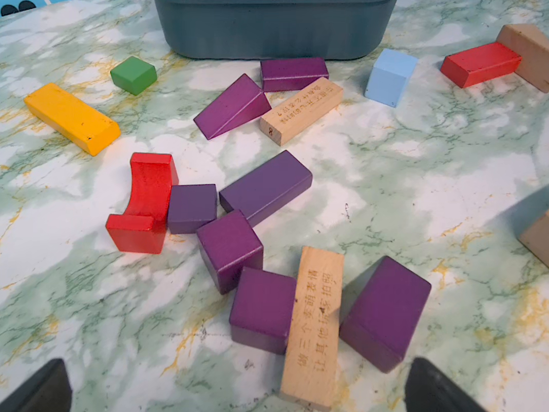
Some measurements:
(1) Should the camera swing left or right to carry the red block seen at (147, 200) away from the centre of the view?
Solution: right
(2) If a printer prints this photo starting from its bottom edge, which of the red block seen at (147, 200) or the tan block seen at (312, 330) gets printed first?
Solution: the tan block
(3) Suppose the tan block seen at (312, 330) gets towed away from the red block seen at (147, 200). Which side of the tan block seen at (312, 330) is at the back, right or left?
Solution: left
